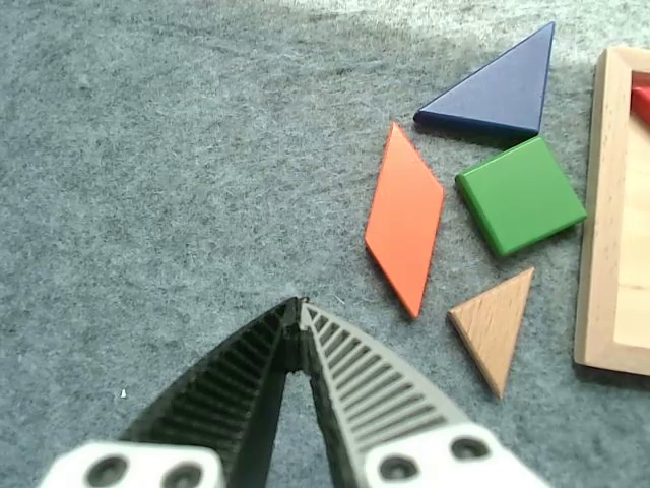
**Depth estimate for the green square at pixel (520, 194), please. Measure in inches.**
About 6.7 inches.

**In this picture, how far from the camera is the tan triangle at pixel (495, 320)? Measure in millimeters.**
About 164 millimeters.

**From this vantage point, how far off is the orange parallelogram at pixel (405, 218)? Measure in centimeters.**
About 17.1 centimeters.

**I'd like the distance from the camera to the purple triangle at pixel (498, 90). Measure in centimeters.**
About 17.6 centimeters.

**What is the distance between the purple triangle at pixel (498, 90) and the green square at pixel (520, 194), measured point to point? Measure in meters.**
About 0.041 meters.

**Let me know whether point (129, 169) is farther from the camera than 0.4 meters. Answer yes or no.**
No.

